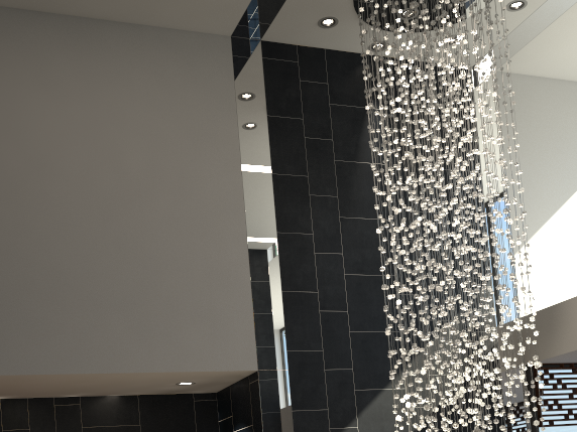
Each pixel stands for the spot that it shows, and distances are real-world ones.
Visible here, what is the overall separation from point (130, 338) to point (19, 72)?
2.41m

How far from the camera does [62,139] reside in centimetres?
789

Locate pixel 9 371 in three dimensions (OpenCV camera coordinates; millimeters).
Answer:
(-2279, 1228, 7035)

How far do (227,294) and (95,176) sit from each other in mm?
1507

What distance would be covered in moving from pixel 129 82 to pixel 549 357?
4711 mm

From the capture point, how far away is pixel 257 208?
27.5 ft

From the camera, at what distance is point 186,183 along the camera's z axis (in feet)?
26.9

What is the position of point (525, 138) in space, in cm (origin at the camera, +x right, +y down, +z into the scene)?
(251, -78, 984)

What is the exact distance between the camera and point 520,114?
990cm

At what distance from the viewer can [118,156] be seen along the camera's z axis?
803 centimetres

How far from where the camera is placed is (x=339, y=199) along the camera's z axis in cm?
874

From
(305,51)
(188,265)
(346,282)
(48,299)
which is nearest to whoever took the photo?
(48,299)

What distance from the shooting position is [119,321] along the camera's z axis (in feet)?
24.7

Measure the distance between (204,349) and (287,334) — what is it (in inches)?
32.5

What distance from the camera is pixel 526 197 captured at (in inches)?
378

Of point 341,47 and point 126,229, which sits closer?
point 126,229

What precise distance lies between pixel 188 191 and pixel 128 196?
0.55 metres

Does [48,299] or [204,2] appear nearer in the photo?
[48,299]

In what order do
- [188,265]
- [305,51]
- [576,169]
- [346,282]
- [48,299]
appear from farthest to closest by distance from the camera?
[576,169]
[305,51]
[346,282]
[188,265]
[48,299]

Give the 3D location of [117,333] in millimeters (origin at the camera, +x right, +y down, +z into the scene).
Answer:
(-1466, 981, 7475)

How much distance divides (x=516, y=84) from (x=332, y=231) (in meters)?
2.87

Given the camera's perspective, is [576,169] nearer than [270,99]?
No

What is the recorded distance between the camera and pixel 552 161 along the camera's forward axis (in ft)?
32.4
